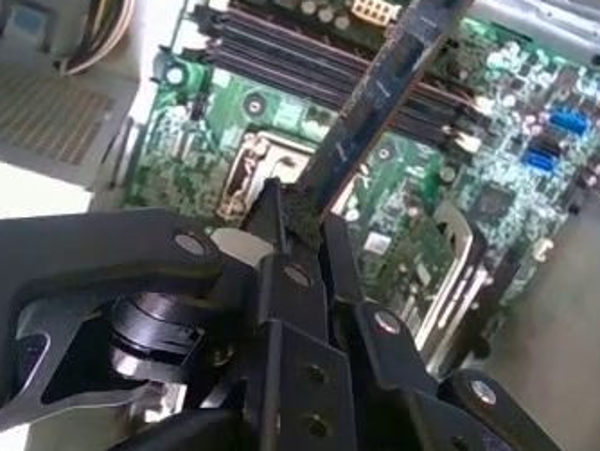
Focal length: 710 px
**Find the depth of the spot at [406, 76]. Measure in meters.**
0.150 m

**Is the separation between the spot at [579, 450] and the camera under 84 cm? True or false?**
True

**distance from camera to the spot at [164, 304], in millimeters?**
105 mm

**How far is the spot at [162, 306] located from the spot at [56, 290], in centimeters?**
2.3 cm

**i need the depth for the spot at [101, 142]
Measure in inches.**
11.0 in

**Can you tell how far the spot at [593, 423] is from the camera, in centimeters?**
34.9 cm

